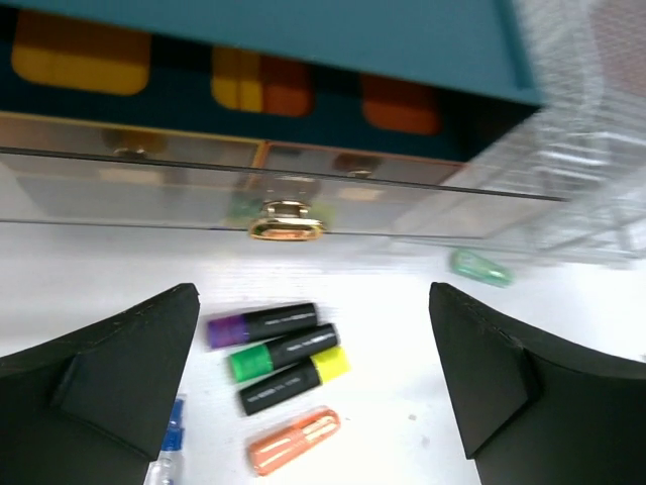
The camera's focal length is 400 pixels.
Where along the depth axis is the orange marker at (295, 442), counting from the camera?
346 millimetres

What depth would a depth sensor at the camera report for the surface at (132, 313)?
109 millimetres

Give me the depth of the surface at (180, 318).
131 millimetres

Depth of the surface at (197, 305) from the viewer?
148 millimetres

Farther one, the surface at (339, 360) or the surface at (100, 469)?
The surface at (339, 360)

Which one is farther, camera-wise: the surface at (308, 315) or the surface at (500, 72)?
The surface at (308, 315)

I want to know how far the surface at (197, 305) is from the orange marker at (295, 442).
249 millimetres

